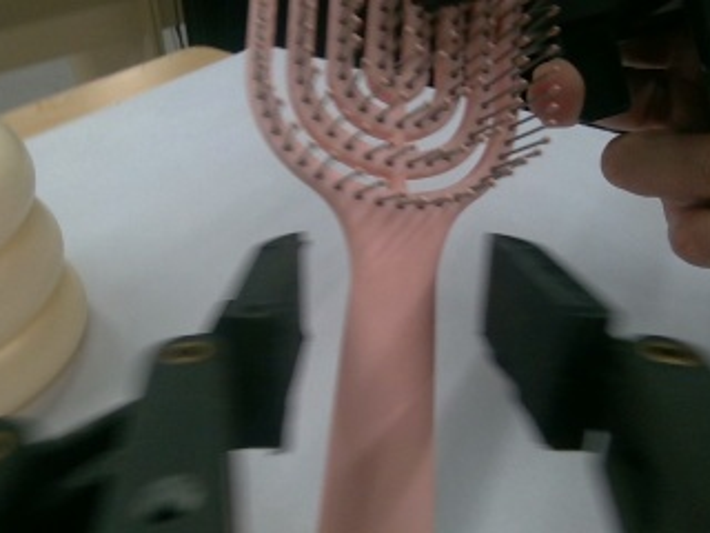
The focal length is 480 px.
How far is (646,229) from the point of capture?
310 mm

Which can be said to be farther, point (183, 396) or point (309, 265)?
point (309, 265)

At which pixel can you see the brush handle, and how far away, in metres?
[391, 367], 0.098 metres

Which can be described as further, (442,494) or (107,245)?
(107,245)

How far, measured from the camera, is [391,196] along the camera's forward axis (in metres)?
0.101

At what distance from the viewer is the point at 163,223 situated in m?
0.286

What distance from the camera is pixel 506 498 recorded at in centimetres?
17.8

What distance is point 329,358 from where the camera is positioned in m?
0.219

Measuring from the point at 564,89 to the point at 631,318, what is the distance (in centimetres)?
15.8

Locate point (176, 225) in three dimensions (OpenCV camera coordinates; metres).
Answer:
(-0.107, -0.025, 0.285)

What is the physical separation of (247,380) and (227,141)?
1.036 ft

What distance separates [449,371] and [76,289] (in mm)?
171

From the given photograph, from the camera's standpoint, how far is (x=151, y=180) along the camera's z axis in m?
0.319

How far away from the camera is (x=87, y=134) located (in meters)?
0.362

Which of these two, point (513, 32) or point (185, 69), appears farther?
point (185, 69)

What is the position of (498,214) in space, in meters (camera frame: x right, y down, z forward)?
(0.092, -0.034, 0.314)

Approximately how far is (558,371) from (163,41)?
1821mm

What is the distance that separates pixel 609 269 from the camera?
0.279m
